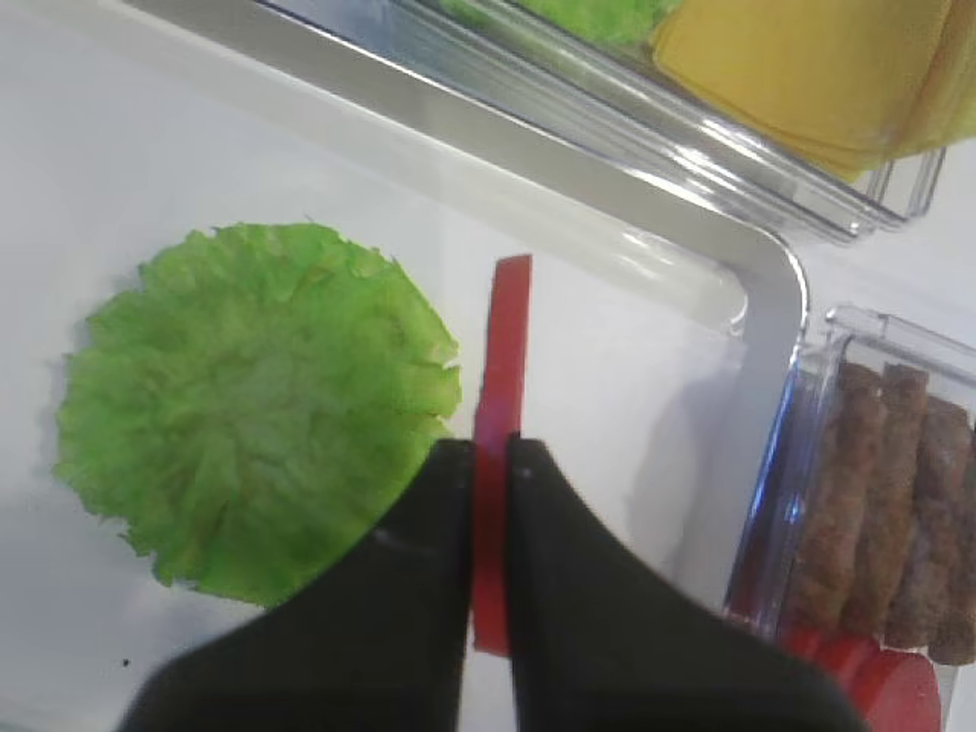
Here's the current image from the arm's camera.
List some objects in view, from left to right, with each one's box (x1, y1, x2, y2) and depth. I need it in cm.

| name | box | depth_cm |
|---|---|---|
| white tray | [0, 0, 807, 732] | 29.0 |
| green lettuce leaf | [55, 224, 461, 605] | 23.3 |
| clear plastic container | [378, 0, 946, 242] | 24.7 |
| yellow cheese slice | [654, 0, 952, 171] | 25.8 |
| clear plastic container | [727, 307, 976, 708] | 22.5 |
| brown sausage | [790, 363, 883, 628] | 22.3 |
| red tomato slice | [813, 634, 880, 689] | 25.0 |
| brown sausage | [840, 364, 929, 636] | 22.4 |
| red tomato slice | [851, 650, 941, 732] | 26.1 |
| brown sausage | [884, 398, 971, 648] | 23.3 |

